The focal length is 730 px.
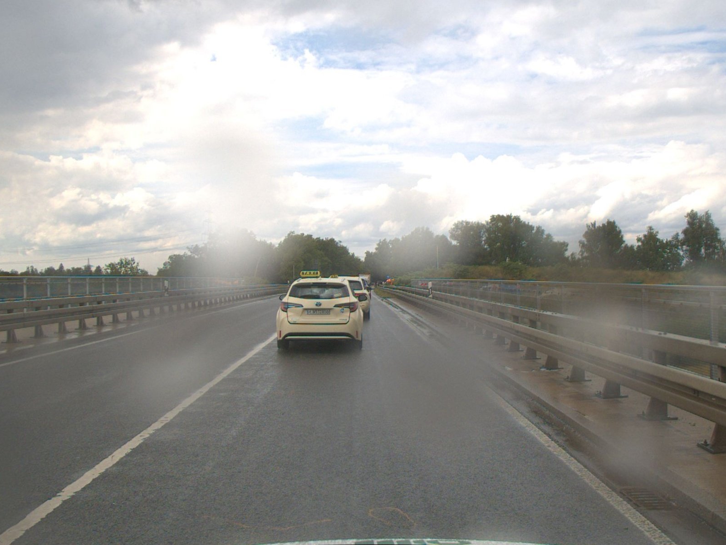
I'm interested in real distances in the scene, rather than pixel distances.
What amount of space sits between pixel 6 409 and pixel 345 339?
6996mm

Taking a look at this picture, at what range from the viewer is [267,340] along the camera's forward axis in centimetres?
1712

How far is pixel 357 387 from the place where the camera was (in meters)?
9.91

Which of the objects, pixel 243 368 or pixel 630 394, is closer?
pixel 630 394

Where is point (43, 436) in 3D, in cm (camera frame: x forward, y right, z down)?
(687, -298, 145)

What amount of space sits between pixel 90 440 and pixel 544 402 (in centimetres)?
510

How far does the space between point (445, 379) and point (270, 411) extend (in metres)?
3.46

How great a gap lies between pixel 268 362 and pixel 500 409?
5673mm

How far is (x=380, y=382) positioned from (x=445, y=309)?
1224 centimetres

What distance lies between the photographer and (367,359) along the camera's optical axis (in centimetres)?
1343

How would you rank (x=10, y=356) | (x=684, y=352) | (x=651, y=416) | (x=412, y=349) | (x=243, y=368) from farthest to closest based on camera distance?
(x=412, y=349) > (x=10, y=356) > (x=243, y=368) > (x=651, y=416) > (x=684, y=352)

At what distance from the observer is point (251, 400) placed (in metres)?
8.86

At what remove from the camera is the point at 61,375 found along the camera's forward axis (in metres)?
11.0

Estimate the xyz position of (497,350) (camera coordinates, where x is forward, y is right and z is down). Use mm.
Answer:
(14121, 2596, 1441)

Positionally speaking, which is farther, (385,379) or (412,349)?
(412,349)

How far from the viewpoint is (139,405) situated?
855cm

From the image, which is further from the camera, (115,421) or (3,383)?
(3,383)

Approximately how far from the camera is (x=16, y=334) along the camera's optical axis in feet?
50.5

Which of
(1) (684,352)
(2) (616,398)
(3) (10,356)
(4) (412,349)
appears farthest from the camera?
(4) (412,349)

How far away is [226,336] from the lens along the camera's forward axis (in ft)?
60.0

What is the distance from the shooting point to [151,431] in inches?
284

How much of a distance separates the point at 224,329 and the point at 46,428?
1346 centimetres

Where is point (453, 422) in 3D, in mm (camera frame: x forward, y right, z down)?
(7688, 952, 1496)
